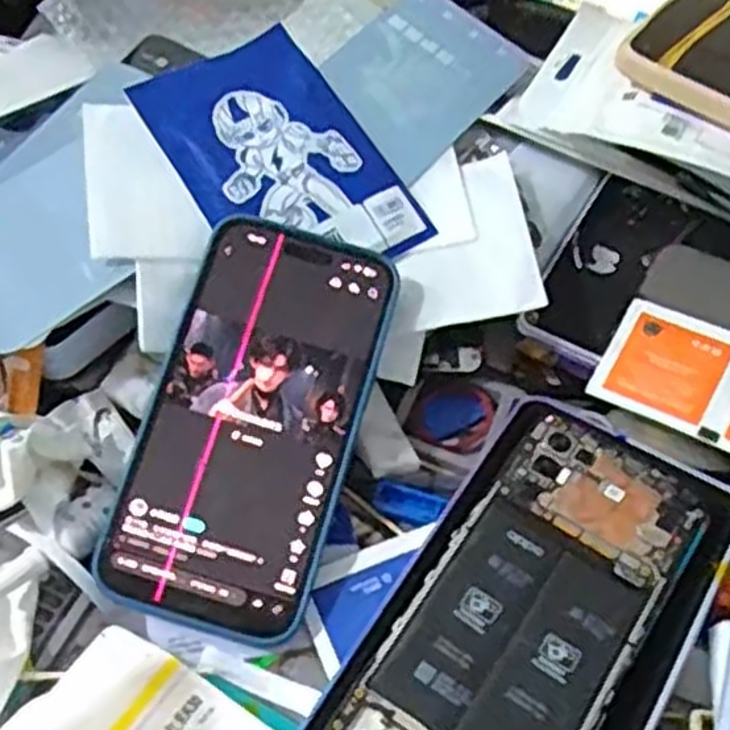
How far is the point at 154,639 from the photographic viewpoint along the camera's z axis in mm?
336

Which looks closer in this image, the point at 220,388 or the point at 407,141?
the point at 220,388

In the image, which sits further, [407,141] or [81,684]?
[407,141]

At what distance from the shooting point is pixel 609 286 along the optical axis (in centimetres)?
42.7

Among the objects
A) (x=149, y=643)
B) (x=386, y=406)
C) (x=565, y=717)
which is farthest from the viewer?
(x=386, y=406)

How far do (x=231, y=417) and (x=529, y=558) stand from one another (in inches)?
4.88

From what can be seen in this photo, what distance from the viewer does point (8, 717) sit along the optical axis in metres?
0.315

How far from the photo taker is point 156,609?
337mm

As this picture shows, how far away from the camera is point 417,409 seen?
0.409 metres

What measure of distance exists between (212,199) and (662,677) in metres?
0.257

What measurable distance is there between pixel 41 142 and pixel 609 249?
26.4 centimetres

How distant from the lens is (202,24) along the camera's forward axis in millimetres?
467

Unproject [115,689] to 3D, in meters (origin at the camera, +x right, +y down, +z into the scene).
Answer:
(-0.088, 0.115, 0.319)

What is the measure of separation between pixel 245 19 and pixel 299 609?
301 millimetres

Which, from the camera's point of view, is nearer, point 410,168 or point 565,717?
point 565,717

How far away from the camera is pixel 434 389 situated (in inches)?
16.29

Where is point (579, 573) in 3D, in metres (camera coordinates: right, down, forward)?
(0.075, 0.074, 0.330)

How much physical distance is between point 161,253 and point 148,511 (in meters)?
0.109

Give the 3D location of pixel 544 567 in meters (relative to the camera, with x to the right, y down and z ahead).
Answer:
(0.064, 0.072, 0.330)

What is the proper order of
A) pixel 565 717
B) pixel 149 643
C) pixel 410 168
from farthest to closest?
pixel 410 168
pixel 149 643
pixel 565 717

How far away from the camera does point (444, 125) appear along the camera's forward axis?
444 mm

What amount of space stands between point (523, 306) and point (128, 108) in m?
0.196

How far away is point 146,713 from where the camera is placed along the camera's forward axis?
314 millimetres
